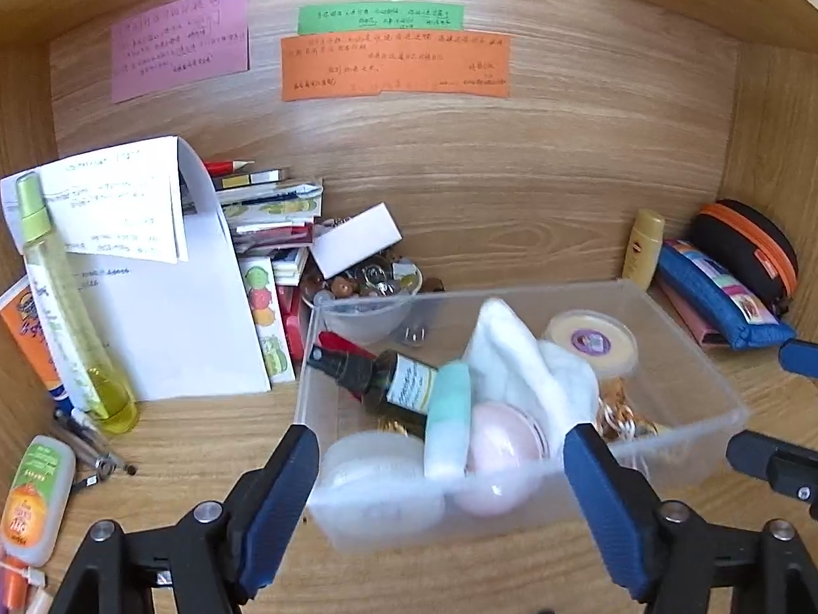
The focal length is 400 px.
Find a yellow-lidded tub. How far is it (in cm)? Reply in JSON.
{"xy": [590, 341], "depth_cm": 26.5}
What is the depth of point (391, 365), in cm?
22.8
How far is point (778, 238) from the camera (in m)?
0.316
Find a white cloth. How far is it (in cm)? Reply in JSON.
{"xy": [527, 361], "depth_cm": 21.7}
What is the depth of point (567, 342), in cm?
26.2
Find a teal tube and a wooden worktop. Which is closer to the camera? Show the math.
Teal tube: at (447, 420), depth ≈ 19.7 cm
Wooden worktop: at (390, 611), depth ≈ 17.5 cm
Depths: 17.5 < 19.7
Closer to the camera: wooden worktop
